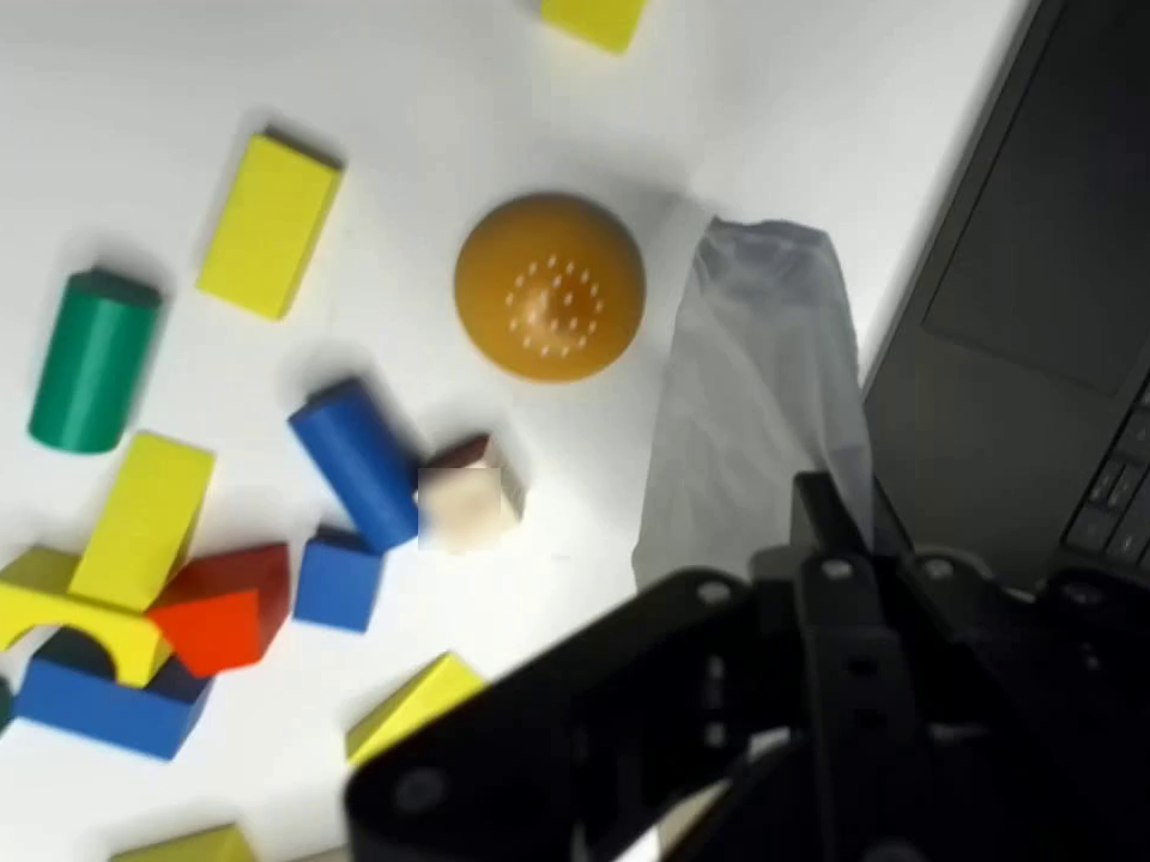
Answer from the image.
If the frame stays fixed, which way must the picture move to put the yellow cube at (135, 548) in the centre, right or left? Right
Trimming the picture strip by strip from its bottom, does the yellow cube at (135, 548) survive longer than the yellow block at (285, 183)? No
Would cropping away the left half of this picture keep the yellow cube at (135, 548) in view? No
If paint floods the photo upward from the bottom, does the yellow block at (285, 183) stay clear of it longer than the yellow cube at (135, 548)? Yes
